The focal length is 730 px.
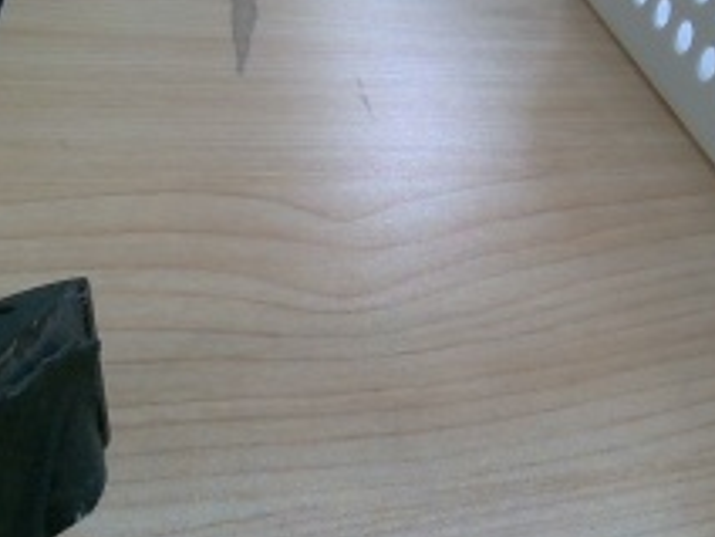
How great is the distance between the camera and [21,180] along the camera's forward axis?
17.4 cm

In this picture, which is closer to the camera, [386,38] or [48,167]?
[48,167]

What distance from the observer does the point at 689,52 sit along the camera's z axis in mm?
219

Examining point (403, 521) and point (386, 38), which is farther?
point (386, 38)

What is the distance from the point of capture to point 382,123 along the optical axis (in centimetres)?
20.7

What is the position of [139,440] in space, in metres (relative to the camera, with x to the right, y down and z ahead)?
(-0.038, 0.030, 0.128)

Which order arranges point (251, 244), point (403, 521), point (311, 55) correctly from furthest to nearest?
point (311, 55) → point (251, 244) → point (403, 521)

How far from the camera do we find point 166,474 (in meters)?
0.124

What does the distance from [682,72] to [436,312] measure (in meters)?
0.127

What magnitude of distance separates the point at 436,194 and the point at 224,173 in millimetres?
53

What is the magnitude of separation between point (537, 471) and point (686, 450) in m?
0.032

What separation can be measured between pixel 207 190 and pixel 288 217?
0.021 m

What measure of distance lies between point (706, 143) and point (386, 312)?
121 mm

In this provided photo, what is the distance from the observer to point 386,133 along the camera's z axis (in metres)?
0.203

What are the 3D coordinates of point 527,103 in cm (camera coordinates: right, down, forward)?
(5.2, -5.1, 22.4)

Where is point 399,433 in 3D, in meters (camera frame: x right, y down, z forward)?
(0.008, 0.031, 0.135)

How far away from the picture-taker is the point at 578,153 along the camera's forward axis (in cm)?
20.7

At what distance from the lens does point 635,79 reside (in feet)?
0.797

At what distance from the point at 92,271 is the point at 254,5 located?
0.426 feet

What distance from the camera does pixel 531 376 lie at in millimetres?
148

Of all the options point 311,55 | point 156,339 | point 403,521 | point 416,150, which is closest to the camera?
point 403,521

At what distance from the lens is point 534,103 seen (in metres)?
0.225

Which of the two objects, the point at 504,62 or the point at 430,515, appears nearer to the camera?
the point at 430,515
